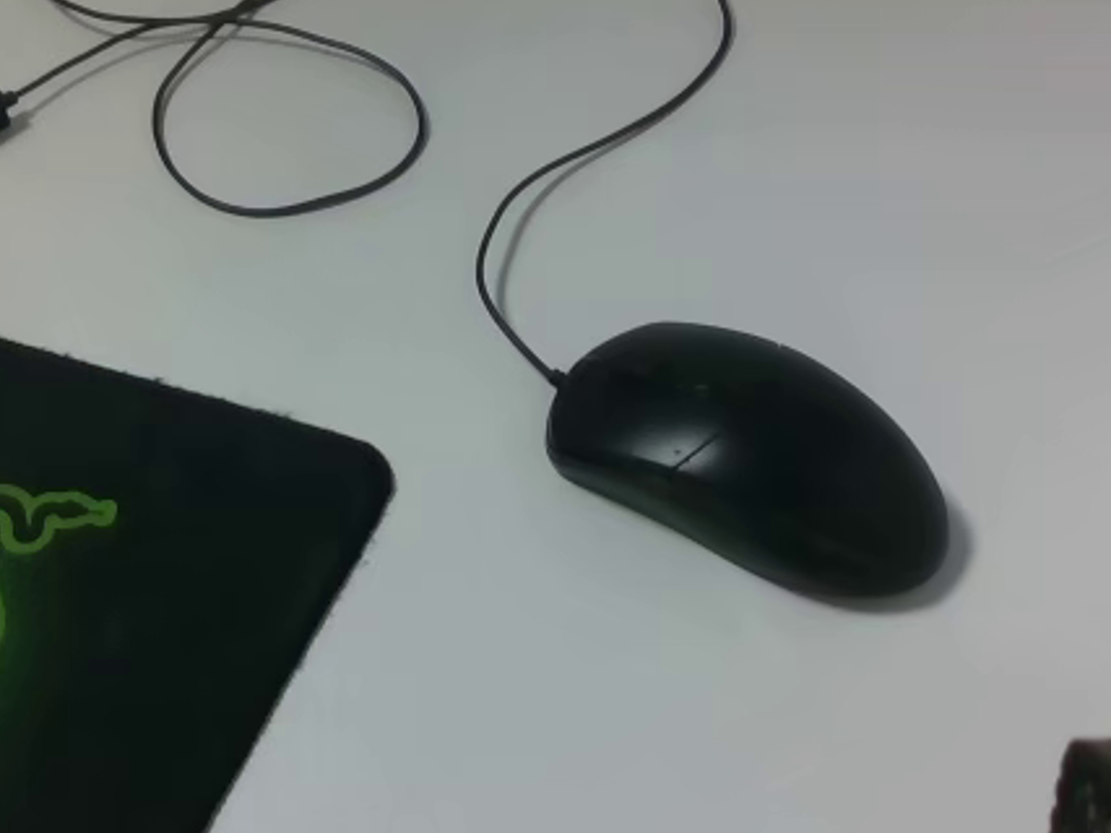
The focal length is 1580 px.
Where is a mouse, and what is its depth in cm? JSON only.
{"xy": [711, 428], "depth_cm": 42.0}
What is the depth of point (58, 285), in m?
0.53
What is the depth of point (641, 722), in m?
0.41
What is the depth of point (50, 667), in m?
0.43
